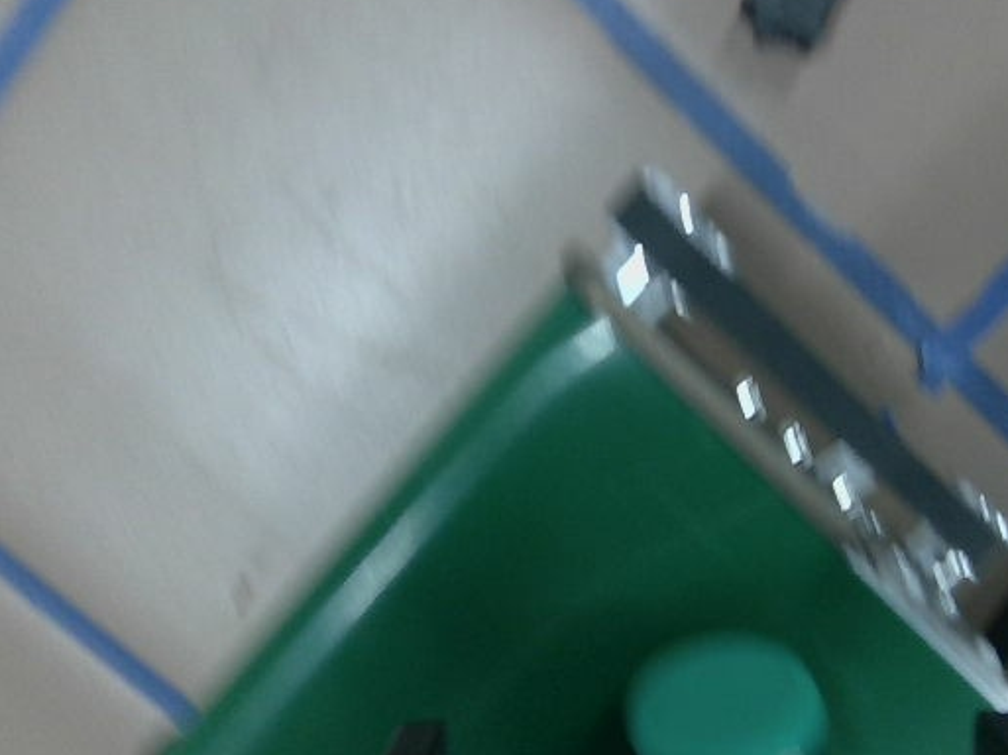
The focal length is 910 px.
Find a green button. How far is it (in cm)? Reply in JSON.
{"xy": [726, 704], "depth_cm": 20.7}
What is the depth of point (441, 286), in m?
0.265
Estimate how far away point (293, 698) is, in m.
0.220
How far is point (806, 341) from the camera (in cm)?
26.5
